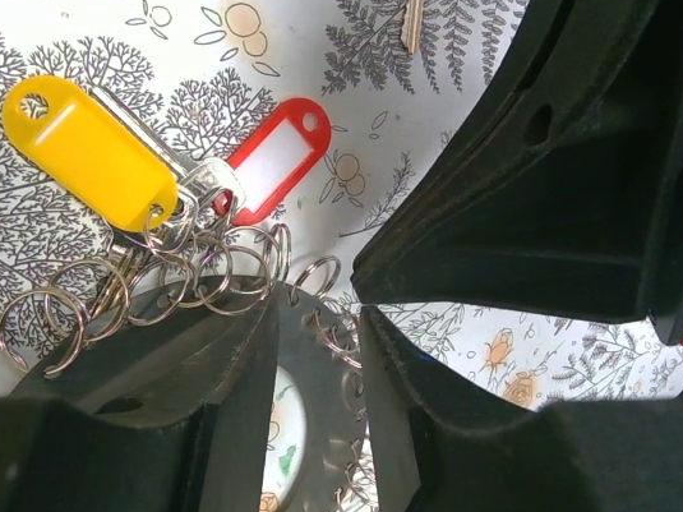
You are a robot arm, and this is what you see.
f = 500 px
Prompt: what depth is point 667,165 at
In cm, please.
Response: ~9.9 cm

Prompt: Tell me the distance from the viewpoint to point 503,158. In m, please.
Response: ~0.114 m

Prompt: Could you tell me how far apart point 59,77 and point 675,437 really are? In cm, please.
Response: ~14.2 cm

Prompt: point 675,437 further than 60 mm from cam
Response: no

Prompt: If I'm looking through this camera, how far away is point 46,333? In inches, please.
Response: ~5.4 in

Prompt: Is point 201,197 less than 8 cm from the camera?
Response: no

